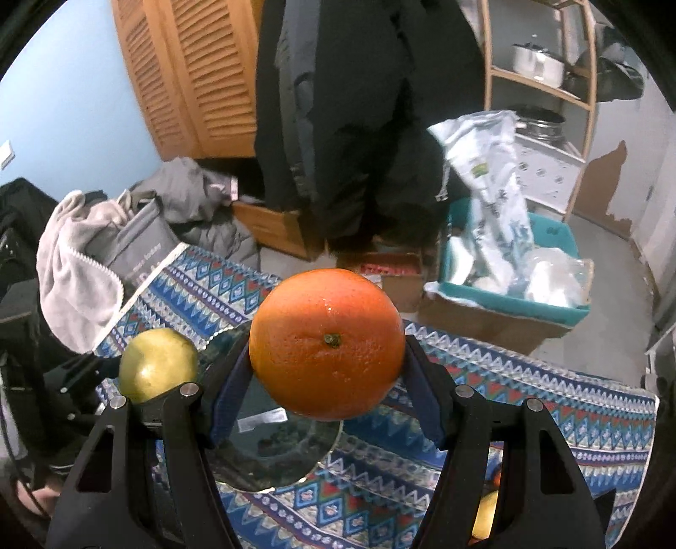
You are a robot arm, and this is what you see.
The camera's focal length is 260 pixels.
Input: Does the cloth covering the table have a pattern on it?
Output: Yes, it does.
Input: How much deeper does the point at (227, 276) sit in the image than the orange @ (326, 344)? Measure in m.
Output: About 0.391 m.
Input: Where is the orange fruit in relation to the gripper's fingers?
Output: The orange fruit is held between the two gripper fingers.
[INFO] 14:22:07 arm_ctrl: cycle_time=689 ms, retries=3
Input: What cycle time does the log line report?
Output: 689 ms
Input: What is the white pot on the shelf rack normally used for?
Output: Cooking food
